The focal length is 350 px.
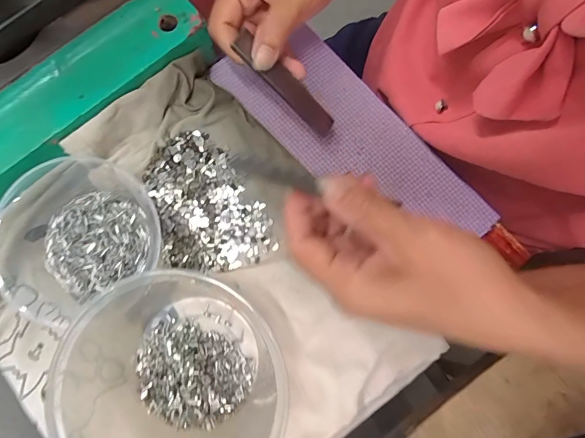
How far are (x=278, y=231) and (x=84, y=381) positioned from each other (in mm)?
197

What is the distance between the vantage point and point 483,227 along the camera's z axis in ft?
1.014

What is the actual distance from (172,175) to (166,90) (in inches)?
2.73

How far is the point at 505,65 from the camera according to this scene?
230mm

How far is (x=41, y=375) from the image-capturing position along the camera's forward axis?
0.268 meters

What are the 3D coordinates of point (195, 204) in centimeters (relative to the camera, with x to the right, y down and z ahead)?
(-8.2, -1.2, 28.6)

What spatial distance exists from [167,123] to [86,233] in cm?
11.4

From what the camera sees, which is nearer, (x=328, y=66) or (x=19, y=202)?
(x=19, y=202)

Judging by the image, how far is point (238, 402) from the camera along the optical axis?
0.267m

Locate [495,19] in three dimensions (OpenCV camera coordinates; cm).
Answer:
(12.6, -12.5, 22.6)

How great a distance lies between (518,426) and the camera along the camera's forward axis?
25.3 centimetres

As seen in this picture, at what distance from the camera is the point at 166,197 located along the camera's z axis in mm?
281

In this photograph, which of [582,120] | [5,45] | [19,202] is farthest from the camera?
[19,202]

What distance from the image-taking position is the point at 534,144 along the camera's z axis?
0.238 metres

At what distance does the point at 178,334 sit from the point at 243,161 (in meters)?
0.154

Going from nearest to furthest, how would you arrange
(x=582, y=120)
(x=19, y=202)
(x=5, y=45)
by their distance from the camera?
(x=582, y=120) → (x=5, y=45) → (x=19, y=202)

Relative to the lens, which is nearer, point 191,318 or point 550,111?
point 550,111

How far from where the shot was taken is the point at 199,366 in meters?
0.269

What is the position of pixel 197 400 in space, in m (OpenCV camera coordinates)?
(-0.074, 0.140, 0.264)

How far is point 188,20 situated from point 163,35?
24mm

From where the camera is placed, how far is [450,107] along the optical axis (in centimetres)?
30.7

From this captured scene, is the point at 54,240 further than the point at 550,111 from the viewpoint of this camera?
Yes

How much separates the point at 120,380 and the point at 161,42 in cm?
27.1
